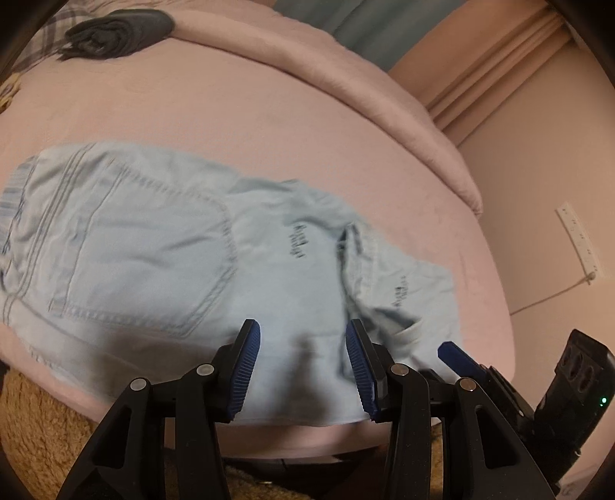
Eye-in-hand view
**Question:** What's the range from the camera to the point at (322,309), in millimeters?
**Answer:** Around 169 mm.

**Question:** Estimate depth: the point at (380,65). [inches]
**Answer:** About 36.3 in from the camera.

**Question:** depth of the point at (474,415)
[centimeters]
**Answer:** Roughly 4.8 cm from the viewpoint.

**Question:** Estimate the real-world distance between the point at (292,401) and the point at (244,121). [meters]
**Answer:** Best guess: 0.304 m.

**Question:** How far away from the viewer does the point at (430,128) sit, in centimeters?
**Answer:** About 68.1 cm from the camera.

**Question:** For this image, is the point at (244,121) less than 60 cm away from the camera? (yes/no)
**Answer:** Yes

